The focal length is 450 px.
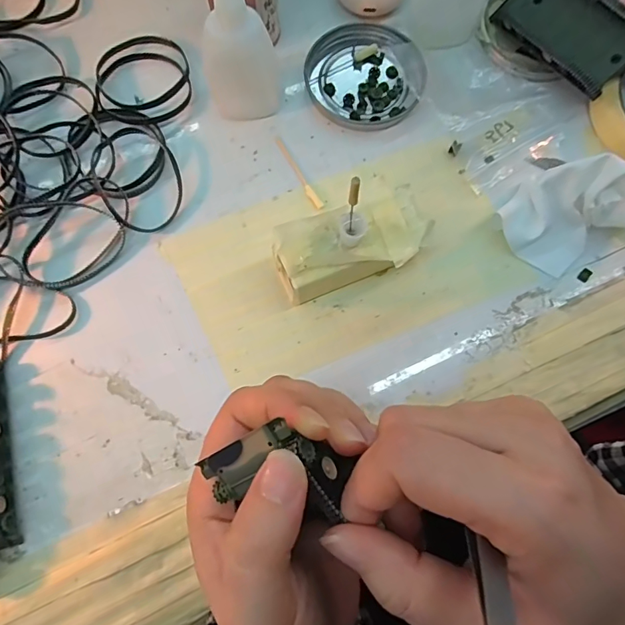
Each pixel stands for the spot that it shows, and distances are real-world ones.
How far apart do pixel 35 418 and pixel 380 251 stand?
8.30 inches

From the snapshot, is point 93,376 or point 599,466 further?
point 93,376

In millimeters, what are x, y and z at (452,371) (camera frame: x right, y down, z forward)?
(81, 34, 261)

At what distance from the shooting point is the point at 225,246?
10.96 inches

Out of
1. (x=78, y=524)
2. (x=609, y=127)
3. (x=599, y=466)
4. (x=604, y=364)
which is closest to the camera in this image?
(x=599, y=466)

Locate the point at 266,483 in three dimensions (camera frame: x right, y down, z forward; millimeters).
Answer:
(-14, 54, 143)

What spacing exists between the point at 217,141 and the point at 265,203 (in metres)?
0.06

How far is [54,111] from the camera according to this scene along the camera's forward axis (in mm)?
307

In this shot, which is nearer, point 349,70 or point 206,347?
point 206,347

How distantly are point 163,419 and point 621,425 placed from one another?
0.56 m

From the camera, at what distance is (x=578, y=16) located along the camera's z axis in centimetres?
28.6

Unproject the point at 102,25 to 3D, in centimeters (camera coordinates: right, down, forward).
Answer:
(-14.8, -20.2, 32.0)

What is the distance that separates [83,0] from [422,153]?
267mm

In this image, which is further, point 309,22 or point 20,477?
point 309,22

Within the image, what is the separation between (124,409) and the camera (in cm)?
25.4

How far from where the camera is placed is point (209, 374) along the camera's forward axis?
25.9cm

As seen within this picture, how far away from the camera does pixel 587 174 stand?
26.3 centimetres

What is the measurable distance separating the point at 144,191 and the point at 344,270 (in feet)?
0.47

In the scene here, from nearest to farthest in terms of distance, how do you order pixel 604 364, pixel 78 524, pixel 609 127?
pixel 78 524, pixel 604 364, pixel 609 127

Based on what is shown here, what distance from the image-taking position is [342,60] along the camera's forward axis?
315 mm

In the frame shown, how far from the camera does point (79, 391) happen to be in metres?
0.26

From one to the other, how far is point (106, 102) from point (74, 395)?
189mm

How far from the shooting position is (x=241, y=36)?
9.71 inches
